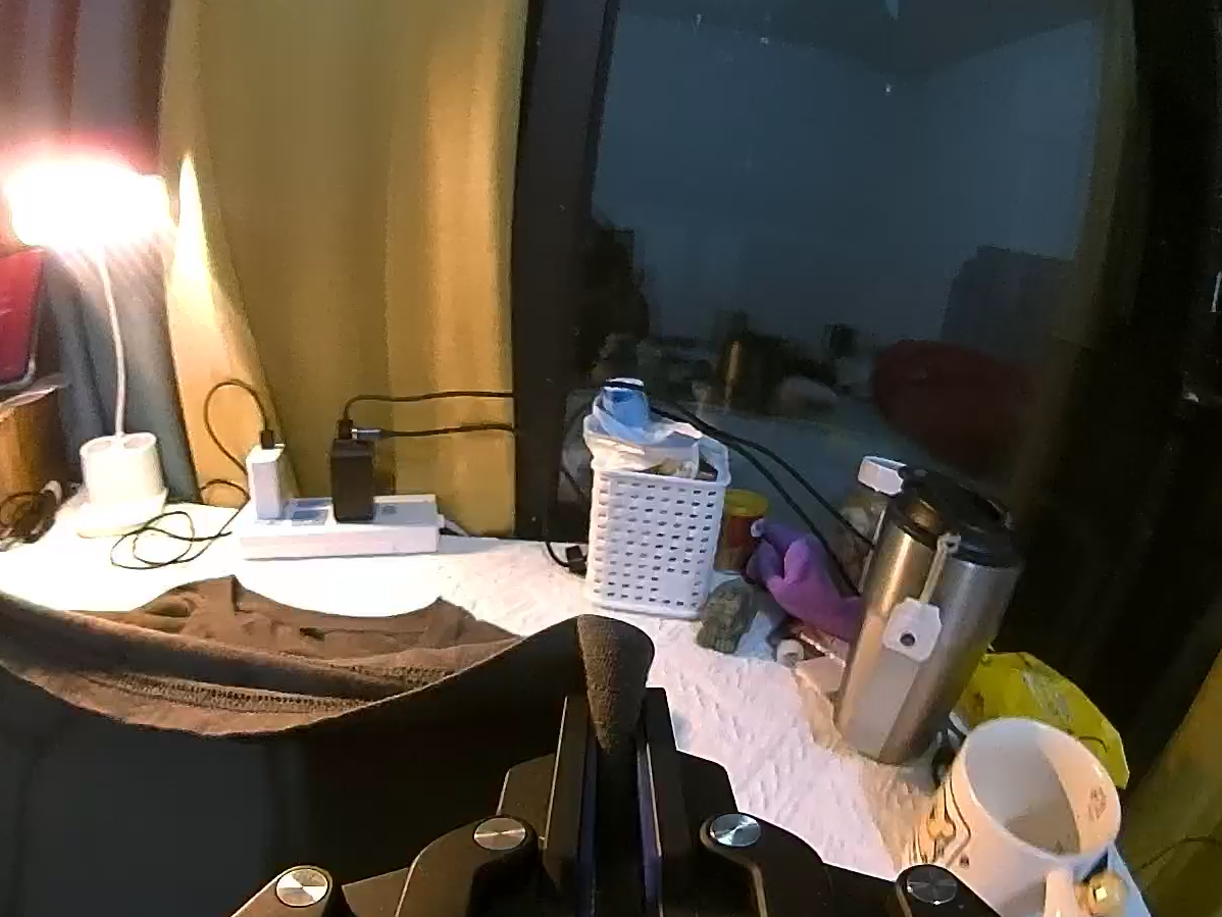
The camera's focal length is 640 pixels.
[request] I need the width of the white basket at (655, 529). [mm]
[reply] 92 millimeters wide.
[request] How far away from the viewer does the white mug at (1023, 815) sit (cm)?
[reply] Roughly 27.5 centimeters from the viewpoint.
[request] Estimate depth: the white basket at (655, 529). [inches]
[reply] It's roughly 17.8 inches from the lens.
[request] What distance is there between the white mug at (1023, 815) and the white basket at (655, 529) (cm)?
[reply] Roughly 31.0 centimeters.
